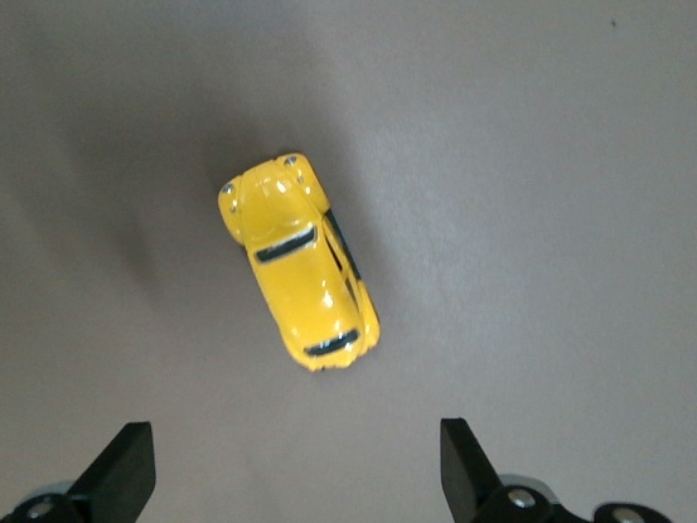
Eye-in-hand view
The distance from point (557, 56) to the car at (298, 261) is 151mm.
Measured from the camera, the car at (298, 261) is 197mm away.
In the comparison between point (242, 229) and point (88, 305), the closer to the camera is point (242, 229).
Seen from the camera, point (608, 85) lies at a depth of 226mm.
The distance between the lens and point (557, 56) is 222mm.
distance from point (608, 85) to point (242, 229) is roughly 179mm
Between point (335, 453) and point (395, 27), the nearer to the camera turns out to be point (395, 27).
